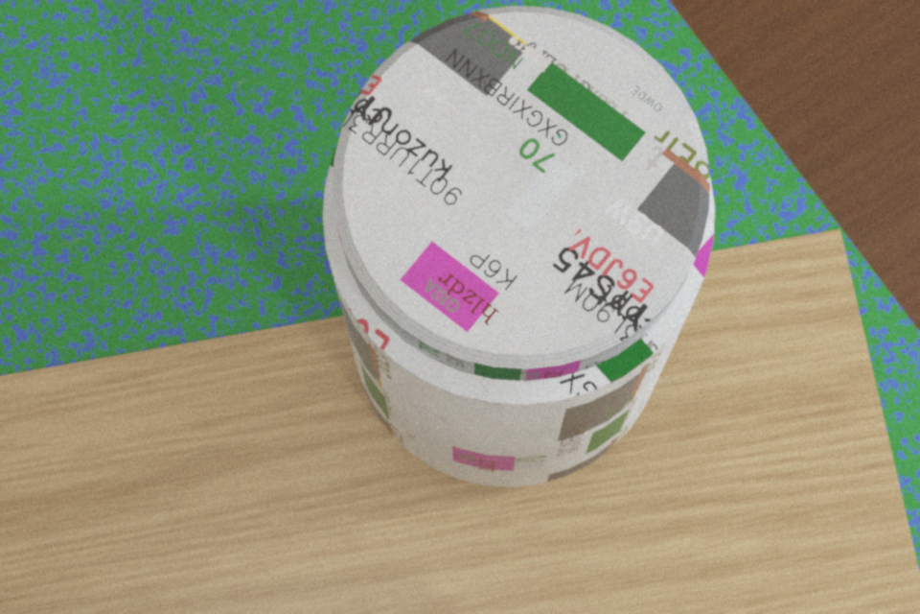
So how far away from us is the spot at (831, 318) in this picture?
about 481 mm
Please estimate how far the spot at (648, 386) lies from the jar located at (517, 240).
about 76 mm
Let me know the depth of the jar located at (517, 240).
about 351 mm
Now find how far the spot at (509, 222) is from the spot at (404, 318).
about 25 mm
